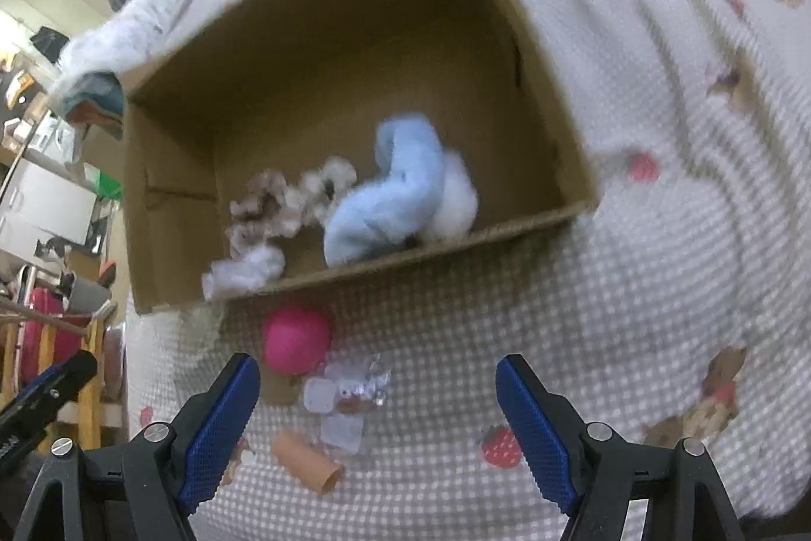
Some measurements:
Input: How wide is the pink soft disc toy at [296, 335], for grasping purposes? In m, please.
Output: The pink soft disc toy at [296, 335]: about 0.041 m.
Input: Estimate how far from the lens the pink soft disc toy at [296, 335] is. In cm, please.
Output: Somewhere near 19.9 cm.
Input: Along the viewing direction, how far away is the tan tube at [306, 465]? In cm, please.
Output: The camera is 19.8 cm from the tan tube at [306, 465].
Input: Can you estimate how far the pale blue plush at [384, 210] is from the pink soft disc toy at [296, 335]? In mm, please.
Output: Best guess: 87 mm.
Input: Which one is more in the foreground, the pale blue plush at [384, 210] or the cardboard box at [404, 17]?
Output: The pale blue plush is nearer the lens.
